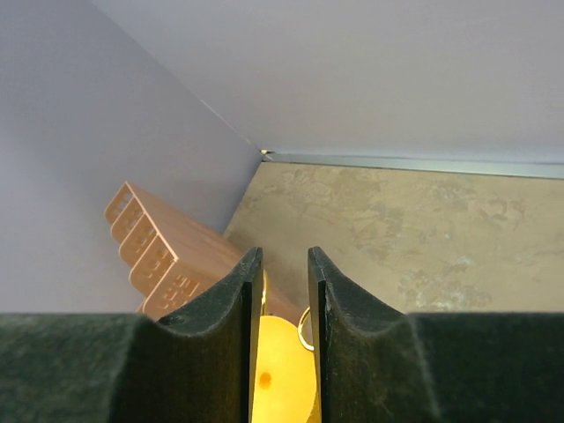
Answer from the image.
**Given 430 millimetres, is point (328, 105) nearer the camera than that? (Y/N)**
N

**Given 250 millimetres, is point (385, 293) nearer the camera than that? (Y/N)**
N

**Given 400 millimetres, is point (159, 137) nearer the camera than that? (Y/N)**
N

**Given 500 millimetres, is point (407, 21) nearer the camera than that? (Y/N)**
Y

**Given 350 millimetres, is point (493, 164) nearer the camera than that? (Y/N)**
N

**Given 2000 millimetres, is point (283, 183) nearer the camera than that? (Y/N)**
Y

**How far does point (500, 139) lie from the point of view of this shot?**
493 millimetres

